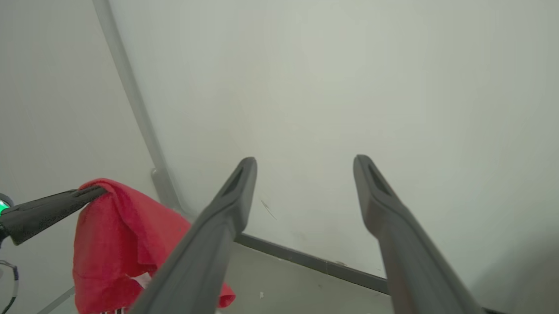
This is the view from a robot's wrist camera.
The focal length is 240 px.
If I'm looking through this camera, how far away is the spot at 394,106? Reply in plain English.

Somewhere near 370 mm.

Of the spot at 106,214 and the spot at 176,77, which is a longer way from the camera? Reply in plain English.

I'd go with the spot at 176,77.

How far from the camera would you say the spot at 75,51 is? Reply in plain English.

Roughly 541 mm.

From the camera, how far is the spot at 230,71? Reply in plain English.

About 500 mm from the camera.

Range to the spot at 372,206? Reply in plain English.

Roughly 85 mm.

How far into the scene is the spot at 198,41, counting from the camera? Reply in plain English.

505 mm, roughly.

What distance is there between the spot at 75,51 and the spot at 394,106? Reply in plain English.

Roughly 670 mm in a straight line.

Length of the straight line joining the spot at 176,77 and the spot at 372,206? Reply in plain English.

roughly 607 mm

